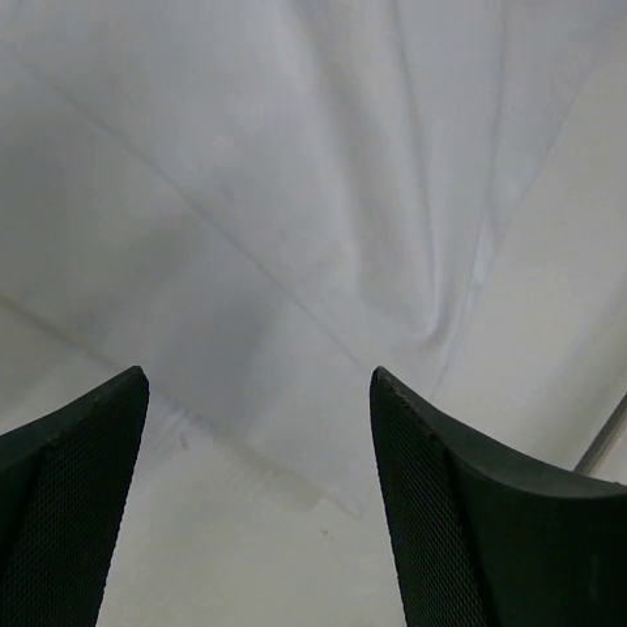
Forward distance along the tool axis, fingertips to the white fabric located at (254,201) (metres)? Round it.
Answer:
approx. 0.09 metres
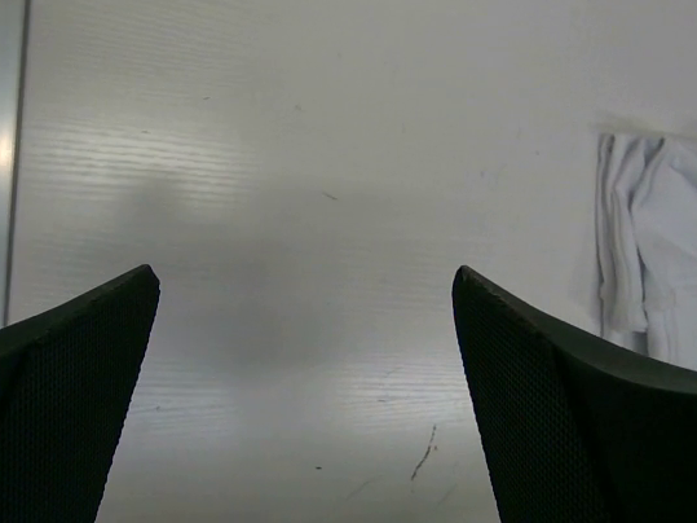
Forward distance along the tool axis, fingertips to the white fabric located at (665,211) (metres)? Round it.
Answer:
approx. 0.18 metres
